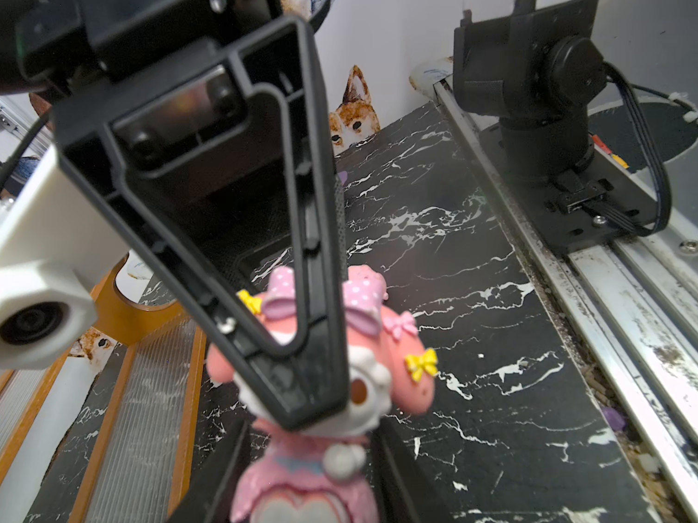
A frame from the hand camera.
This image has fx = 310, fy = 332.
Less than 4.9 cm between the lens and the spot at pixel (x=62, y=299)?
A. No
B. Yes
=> A
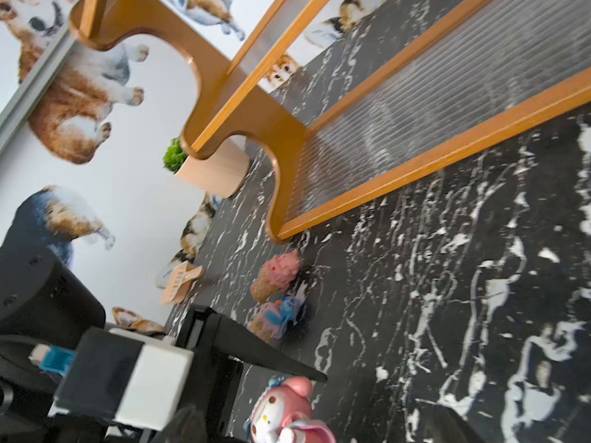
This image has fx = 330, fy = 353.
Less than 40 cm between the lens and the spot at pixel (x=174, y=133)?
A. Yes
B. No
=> B
